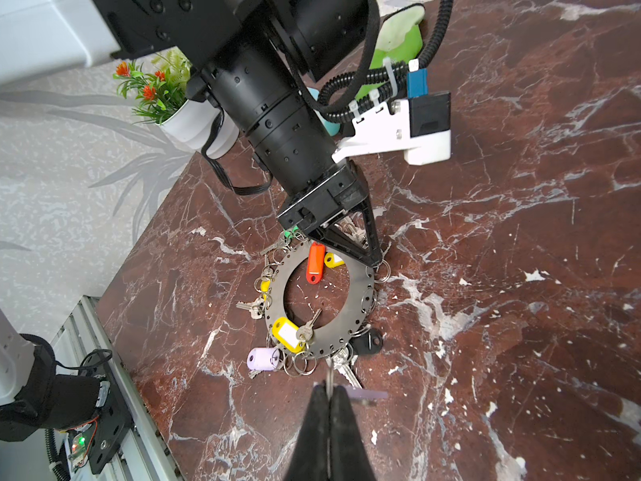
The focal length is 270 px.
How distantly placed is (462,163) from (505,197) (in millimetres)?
58

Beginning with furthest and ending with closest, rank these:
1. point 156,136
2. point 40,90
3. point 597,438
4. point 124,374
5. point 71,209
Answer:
point 156,136 → point 71,209 → point 40,90 → point 124,374 → point 597,438

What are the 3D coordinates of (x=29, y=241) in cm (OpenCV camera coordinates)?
(-59.6, 0.2, 56.4)

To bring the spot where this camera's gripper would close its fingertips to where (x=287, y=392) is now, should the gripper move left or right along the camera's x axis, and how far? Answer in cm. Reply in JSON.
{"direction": "left", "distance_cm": 3.4}

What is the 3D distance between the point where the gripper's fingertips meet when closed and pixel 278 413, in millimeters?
213

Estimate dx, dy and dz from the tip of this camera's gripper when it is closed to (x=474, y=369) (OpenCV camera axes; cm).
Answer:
(11.7, 4.1, 11.1)

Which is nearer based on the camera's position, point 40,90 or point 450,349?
point 450,349

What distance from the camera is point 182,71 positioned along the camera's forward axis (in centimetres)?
49.9

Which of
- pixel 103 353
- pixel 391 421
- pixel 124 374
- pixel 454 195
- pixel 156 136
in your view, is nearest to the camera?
pixel 391 421

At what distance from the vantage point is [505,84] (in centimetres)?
29.9

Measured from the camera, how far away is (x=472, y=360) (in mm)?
207

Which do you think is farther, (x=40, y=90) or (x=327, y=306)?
(x=40, y=90)

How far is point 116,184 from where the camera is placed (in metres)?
0.65

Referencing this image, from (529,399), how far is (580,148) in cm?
20.2

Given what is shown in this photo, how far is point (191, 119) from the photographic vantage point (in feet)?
1.64

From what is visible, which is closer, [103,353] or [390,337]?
[390,337]

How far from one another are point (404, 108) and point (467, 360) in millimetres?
186

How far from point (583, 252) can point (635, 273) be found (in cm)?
2.9

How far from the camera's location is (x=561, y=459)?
163mm

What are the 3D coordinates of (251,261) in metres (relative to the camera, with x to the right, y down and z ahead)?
(-0.099, 0.029, 0.391)

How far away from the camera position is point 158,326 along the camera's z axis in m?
0.44

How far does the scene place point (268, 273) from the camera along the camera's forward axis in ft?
1.18

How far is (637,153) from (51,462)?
2.553 ft

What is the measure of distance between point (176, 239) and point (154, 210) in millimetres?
245

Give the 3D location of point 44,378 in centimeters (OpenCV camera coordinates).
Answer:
(-34.9, 16.4, 34.7)

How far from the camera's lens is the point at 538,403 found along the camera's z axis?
0.18m

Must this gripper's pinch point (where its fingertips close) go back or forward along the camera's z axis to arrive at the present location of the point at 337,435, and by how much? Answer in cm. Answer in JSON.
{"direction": "back", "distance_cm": 2.5}
